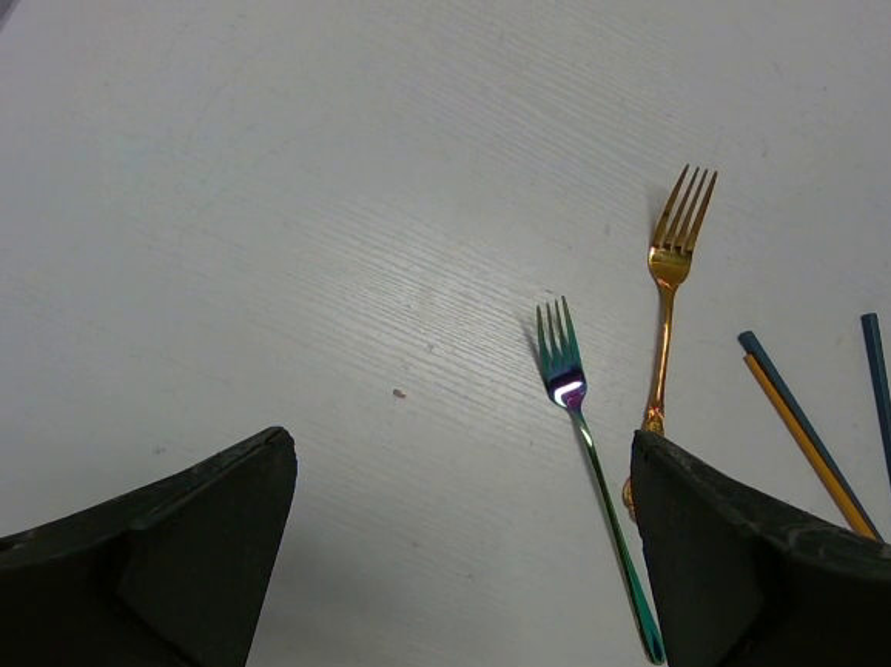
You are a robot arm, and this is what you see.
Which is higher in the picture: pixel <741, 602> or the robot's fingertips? the robot's fingertips
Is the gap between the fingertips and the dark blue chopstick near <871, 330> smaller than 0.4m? yes
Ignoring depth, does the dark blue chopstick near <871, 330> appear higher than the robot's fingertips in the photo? yes
